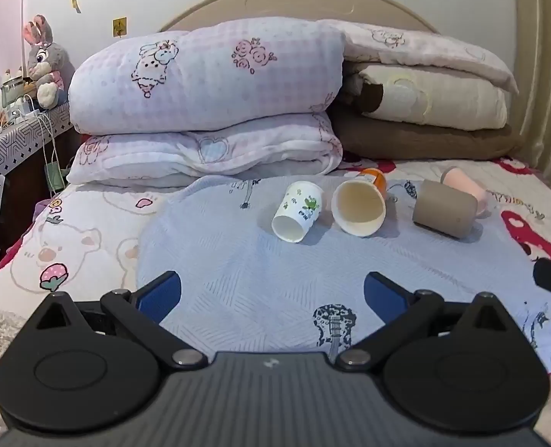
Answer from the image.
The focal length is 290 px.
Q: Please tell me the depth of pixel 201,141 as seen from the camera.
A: 593 mm
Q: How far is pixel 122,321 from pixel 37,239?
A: 590 mm
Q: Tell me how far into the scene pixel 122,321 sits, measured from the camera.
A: 72 mm
